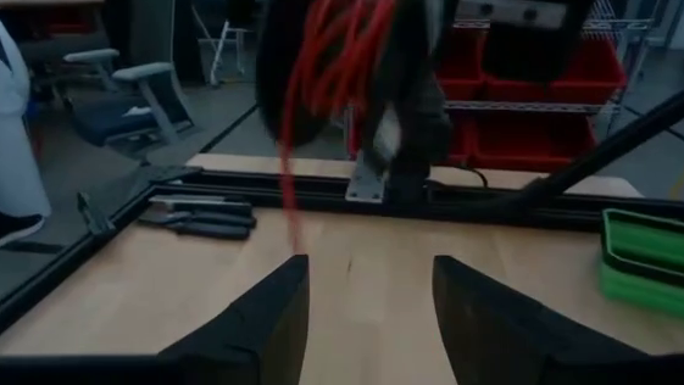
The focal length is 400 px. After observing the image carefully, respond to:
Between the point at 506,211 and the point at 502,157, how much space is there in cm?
143.3

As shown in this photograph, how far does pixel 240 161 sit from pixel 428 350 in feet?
1.605

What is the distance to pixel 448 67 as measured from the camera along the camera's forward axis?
5.950 feet

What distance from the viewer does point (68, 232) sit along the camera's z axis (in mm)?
1899

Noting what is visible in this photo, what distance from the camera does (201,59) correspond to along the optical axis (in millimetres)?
4661

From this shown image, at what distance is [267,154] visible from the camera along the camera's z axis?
2.742m

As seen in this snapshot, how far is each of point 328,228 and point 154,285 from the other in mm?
213

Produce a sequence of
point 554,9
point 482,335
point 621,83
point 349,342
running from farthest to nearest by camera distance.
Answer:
point 621,83 > point 349,342 > point 554,9 > point 482,335

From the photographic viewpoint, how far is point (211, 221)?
1.669 feet

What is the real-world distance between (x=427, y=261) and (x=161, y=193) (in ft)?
1.266

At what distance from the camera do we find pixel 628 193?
595 millimetres

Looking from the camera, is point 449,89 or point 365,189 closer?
point 365,189

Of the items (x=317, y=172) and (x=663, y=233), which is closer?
(x=663, y=233)

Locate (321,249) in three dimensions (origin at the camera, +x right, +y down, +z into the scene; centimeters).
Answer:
(-2.5, 6.8, 47.0)

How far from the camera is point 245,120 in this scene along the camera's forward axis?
3437 mm

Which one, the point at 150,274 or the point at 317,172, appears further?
the point at 317,172

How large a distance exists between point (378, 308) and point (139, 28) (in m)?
2.093

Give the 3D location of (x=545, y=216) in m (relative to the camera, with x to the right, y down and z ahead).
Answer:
(0.263, 0.031, 0.510)

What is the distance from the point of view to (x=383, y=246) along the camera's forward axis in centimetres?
47.7

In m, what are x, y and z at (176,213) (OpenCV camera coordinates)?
(-0.222, 0.029, 0.523)

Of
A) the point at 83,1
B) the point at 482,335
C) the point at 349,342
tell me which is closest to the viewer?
the point at 482,335

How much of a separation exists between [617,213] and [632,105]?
352.2 centimetres

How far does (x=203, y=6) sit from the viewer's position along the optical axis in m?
4.541
